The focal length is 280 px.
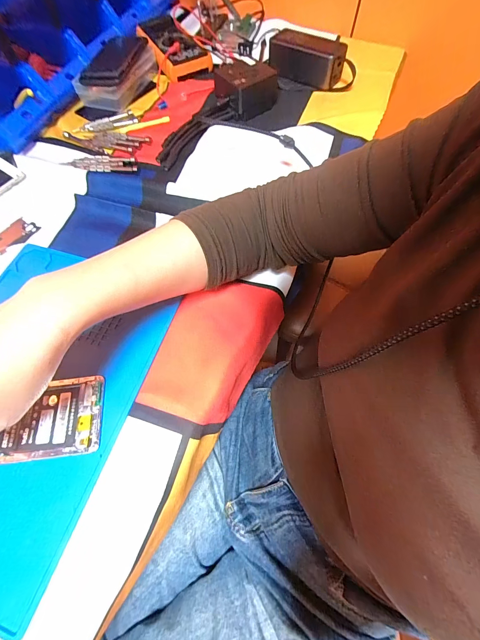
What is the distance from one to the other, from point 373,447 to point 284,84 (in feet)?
1.93

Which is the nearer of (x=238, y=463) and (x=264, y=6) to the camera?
(x=238, y=463)

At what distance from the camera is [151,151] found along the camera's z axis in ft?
1.47

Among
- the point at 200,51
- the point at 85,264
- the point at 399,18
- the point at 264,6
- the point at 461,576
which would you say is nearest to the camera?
the point at 461,576

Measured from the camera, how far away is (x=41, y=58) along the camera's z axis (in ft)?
1.59

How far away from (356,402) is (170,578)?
1.213 ft

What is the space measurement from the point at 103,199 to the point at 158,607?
1.803ft

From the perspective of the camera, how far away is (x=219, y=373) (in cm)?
28.9

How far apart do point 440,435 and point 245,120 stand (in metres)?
0.52

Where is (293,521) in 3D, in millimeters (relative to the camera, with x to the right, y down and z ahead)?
(57, 214, 298)

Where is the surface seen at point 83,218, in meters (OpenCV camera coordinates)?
(-0.213, -0.139, 0.384)

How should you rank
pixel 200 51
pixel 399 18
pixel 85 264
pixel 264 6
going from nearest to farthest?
pixel 85 264, pixel 200 51, pixel 264 6, pixel 399 18

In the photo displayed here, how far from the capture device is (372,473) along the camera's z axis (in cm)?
18.2

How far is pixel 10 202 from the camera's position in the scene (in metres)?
0.40

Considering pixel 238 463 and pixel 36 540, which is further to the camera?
pixel 238 463

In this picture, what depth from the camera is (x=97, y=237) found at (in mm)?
375

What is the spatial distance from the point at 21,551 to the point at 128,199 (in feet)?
1.28

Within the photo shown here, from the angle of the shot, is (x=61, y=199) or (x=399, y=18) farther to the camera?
(x=399, y=18)

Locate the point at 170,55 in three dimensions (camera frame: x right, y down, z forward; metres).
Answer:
(-0.124, -0.473, 0.504)

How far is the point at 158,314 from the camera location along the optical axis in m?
0.31

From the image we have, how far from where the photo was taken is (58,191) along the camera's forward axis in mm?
405

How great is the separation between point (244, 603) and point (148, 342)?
327mm

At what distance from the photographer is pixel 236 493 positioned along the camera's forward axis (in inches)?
13.92
